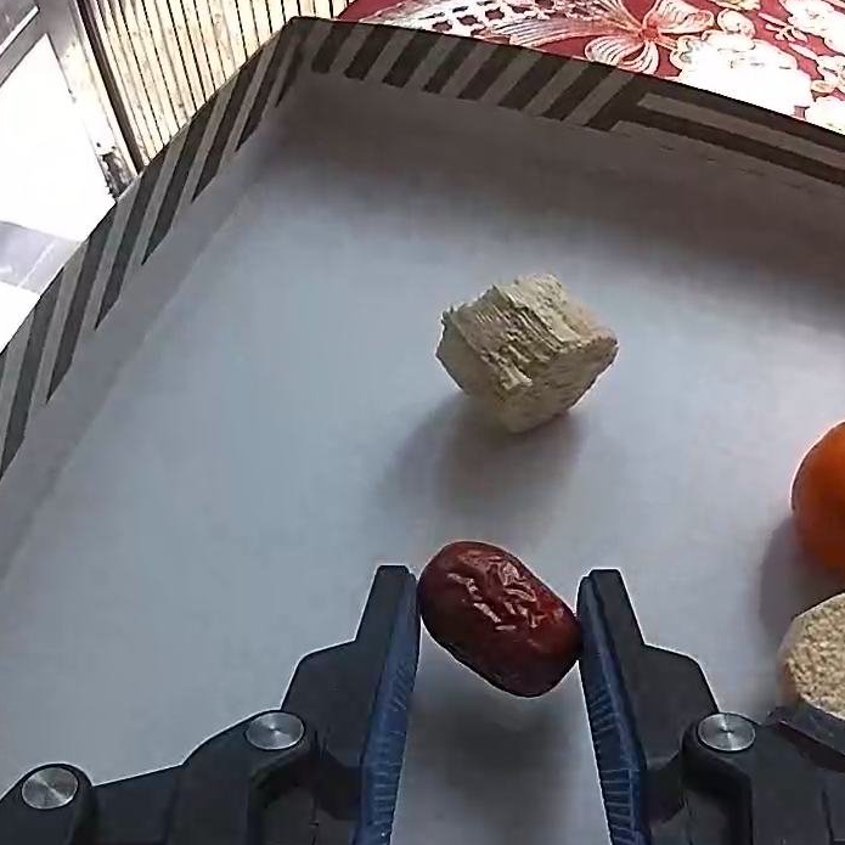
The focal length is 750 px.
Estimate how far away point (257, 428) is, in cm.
15.5
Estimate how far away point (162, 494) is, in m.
0.15
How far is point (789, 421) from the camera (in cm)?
16.1
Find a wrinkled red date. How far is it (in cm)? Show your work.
Location: (499, 635)
Opposite edges: (432, 558), (564, 679)
Apparent span = sqrt((564 - 432)^2 + (679 - 558)^2) = 179 px
Physical span ≈ 2.8 cm
Depth = focal length * physical span / apparent span = 750 * 2.8 / 179 = 11.7 cm
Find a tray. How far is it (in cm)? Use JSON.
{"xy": [578, 85], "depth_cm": 18.2}
